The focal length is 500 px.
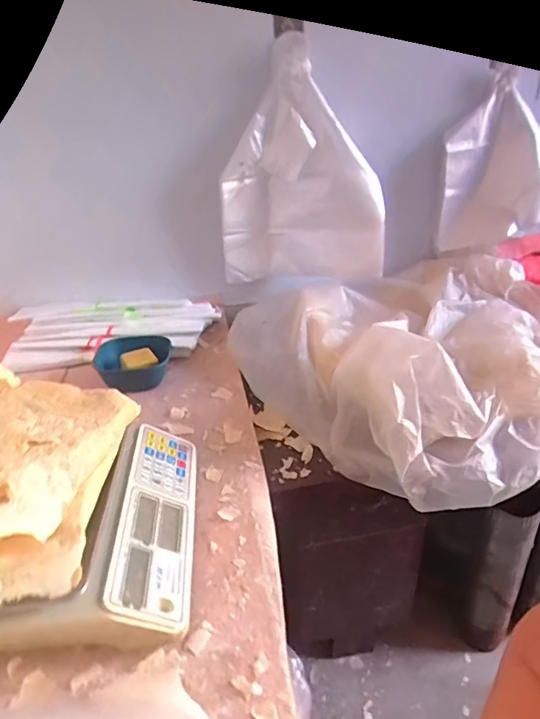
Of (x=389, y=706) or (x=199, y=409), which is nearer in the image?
(x=199, y=409)

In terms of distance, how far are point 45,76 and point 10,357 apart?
0.638 m

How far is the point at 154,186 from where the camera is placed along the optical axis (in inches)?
46.57

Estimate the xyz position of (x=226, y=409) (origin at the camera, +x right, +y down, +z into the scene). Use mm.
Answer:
(-82, 96, 943)

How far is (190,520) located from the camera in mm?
667

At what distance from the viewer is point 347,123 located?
1.471 metres

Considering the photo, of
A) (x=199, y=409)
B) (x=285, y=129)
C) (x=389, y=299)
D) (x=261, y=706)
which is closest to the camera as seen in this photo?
(x=261, y=706)

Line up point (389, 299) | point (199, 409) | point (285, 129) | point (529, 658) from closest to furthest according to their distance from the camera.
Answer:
point (529, 658)
point (199, 409)
point (285, 129)
point (389, 299)

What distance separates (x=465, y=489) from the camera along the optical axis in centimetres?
77.8

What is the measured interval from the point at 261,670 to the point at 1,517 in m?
0.300

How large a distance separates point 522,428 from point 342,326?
40.8 cm

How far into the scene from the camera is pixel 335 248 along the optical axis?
4.016ft

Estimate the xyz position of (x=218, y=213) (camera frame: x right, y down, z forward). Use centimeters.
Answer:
(-12.1, -34.5, 117.2)

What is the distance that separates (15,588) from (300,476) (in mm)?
463

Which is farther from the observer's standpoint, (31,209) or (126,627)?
(31,209)

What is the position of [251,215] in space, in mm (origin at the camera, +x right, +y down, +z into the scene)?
(-43, -344, 1187)

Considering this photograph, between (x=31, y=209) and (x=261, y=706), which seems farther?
(x=31, y=209)

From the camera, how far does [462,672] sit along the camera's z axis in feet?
4.090

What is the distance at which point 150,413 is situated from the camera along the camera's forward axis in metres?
0.945

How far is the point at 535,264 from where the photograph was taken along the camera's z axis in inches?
48.79

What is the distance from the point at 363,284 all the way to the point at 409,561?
2.216ft

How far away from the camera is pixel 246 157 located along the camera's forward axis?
3.708 ft

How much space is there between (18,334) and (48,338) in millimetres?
68
